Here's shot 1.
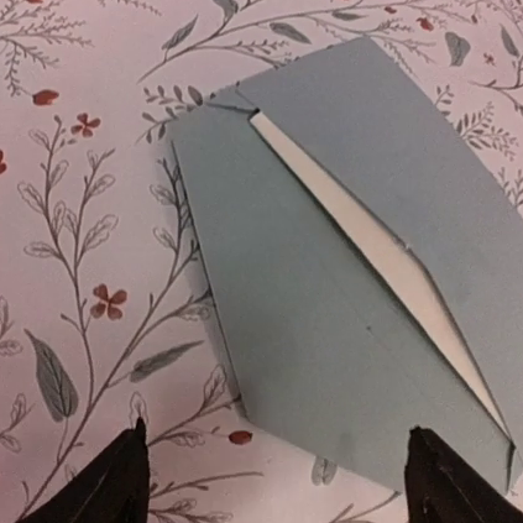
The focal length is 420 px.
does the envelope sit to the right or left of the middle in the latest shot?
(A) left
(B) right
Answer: (B)
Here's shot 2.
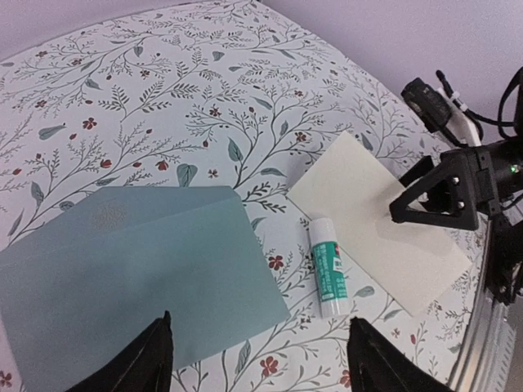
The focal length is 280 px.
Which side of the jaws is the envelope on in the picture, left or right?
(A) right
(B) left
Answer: (B)
